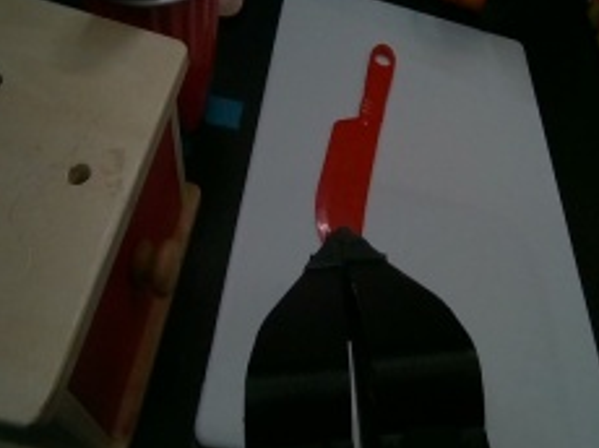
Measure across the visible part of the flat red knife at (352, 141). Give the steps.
True size: about 3.7 cm
Opposite edges: (332, 137), (376, 146)
Size in pixels = sqrt((376 - 332)^2 + (146 - 137)^2) = 45 px
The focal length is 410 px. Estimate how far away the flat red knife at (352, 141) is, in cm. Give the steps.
Distance = focal length * true size / size in pixels = 410 * 3.7 / 45 = 33.7 cm
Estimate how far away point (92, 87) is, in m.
0.188
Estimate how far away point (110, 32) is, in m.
0.204
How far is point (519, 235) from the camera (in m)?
0.344
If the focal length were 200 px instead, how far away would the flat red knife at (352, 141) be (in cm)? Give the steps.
Distance = focal length * true size / size in pixels = 200 * 3.7 / 45 = 16.4 cm
